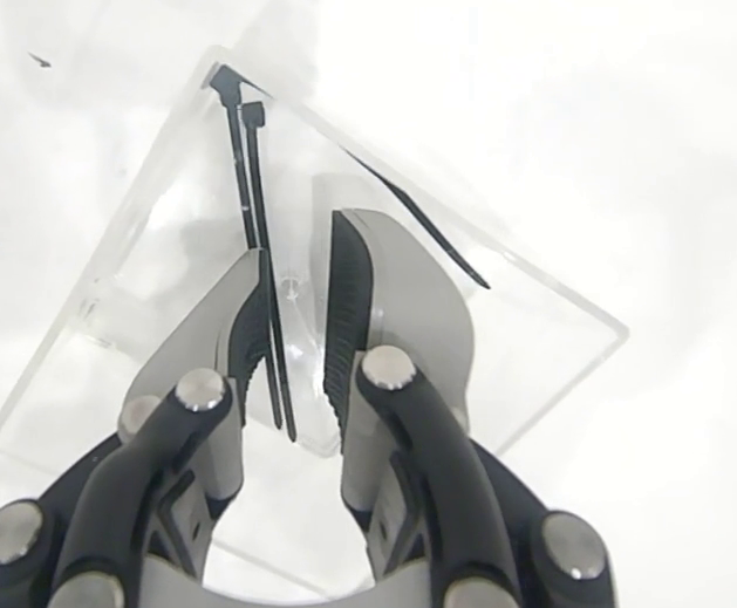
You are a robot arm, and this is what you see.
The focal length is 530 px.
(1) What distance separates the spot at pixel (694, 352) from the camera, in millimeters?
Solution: Looking through the camera, the spot at pixel (694, 352) is about 173 mm away.
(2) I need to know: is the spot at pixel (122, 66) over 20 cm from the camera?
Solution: no
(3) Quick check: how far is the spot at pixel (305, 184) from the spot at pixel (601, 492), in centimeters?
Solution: The spot at pixel (305, 184) and the spot at pixel (601, 492) sit about 14.8 cm from each other.
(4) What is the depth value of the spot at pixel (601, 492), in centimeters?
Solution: The z-distance from the camera to the spot at pixel (601, 492) is 19.8 cm.
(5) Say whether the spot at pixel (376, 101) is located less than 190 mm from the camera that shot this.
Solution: yes
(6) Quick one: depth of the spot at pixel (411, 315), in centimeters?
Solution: The spot at pixel (411, 315) is at a depth of 10.1 cm.
